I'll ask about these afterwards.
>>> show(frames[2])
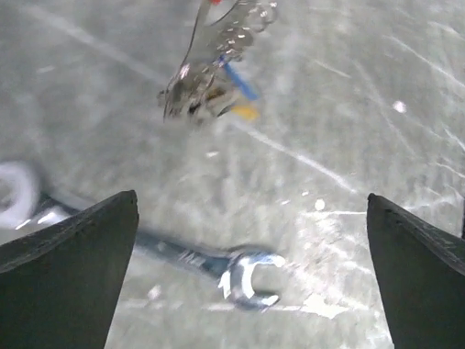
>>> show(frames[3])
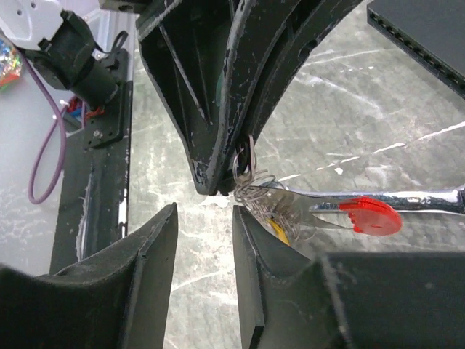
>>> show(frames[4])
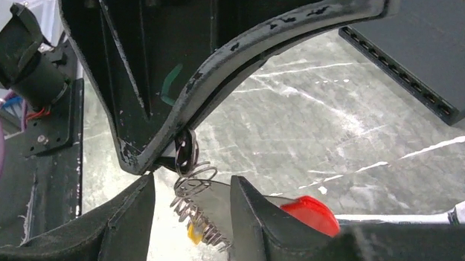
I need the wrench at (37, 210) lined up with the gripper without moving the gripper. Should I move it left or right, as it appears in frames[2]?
right
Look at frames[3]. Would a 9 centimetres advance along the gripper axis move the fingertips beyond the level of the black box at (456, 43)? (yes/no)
No.
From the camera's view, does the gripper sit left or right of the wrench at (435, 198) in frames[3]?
left
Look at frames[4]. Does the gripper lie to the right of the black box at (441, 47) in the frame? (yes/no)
No.
